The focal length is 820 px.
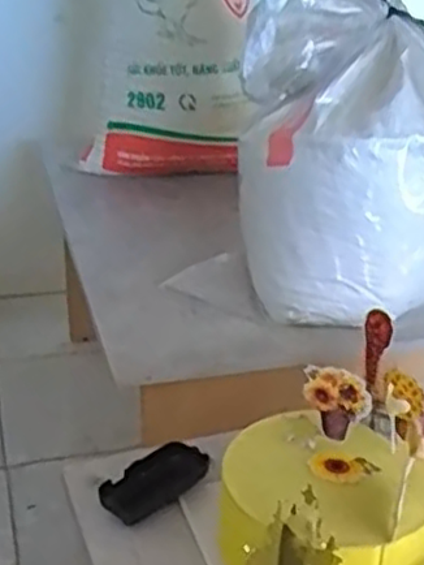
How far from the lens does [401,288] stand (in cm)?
105.4

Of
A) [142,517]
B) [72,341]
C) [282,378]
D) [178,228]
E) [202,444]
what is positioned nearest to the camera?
[142,517]

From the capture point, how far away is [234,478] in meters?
0.64

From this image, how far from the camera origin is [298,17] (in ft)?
3.56

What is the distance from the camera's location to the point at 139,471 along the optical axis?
2.505ft

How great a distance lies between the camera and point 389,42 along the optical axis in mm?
1091

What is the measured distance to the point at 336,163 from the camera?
101.6 cm

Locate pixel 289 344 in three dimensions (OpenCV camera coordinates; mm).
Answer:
(101, 81, 1061)

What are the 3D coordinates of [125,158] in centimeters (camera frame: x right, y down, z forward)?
(-16.9, -24.1, 161.8)

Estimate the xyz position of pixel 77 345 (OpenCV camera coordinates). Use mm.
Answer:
(-329, 155, 1990)

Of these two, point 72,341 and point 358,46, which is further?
point 72,341

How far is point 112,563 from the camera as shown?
0.68 metres

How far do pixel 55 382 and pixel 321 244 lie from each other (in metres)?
1.11

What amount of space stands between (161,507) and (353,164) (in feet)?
1.63

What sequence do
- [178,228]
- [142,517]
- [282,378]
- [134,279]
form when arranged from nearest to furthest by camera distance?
1. [142,517]
2. [282,378]
3. [134,279]
4. [178,228]

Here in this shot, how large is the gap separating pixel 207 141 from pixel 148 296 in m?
0.54

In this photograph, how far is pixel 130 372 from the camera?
0.99m

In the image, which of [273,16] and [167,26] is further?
[167,26]

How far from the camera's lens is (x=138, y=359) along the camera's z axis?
3.249 feet

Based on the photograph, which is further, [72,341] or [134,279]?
[72,341]

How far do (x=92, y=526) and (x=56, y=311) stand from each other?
1.32 m

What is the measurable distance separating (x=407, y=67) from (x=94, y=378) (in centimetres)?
118.3

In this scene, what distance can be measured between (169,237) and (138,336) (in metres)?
0.34
